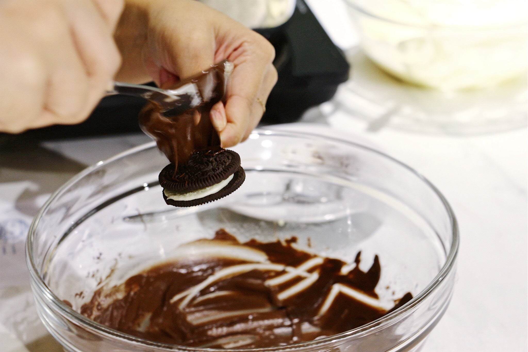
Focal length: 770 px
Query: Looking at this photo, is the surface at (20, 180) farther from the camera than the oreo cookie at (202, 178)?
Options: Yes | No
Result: Yes
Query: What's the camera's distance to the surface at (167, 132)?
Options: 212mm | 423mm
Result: 423mm
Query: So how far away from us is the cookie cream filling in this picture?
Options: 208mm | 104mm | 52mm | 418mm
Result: 418mm
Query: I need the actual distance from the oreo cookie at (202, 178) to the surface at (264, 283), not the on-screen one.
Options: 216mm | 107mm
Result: 107mm
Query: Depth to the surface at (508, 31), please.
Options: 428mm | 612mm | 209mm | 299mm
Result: 612mm
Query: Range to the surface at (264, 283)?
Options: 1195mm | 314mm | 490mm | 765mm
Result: 490mm
